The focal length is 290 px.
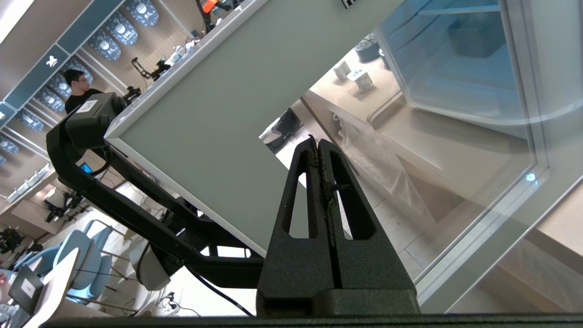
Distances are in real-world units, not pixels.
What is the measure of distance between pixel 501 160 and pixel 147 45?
439.3cm

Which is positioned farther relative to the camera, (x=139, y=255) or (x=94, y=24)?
(x=94, y=24)

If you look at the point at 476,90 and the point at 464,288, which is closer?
the point at 464,288

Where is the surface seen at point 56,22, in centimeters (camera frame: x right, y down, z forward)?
(-274.9, -165.7, 346.2)

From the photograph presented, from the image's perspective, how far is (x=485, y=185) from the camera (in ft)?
1.726

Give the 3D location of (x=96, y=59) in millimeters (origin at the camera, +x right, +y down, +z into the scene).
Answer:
(-2515, -1352, 3808)

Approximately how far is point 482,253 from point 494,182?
0.165 meters

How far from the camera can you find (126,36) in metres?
3.815

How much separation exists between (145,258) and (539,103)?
77.4cm

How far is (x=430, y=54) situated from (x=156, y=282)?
32.42 inches

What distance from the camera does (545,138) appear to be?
398 mm

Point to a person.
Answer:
[79,89]

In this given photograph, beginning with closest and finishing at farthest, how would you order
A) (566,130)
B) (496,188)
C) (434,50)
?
(566,130)
(496,188)
(434,50)

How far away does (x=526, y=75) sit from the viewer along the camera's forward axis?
349mm

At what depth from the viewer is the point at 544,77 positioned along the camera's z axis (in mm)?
336

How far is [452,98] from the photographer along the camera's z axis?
652 mm

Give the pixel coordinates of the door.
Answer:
[218,114]

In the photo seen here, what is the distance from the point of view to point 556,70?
0.330m

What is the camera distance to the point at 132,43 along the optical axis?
3.872 m
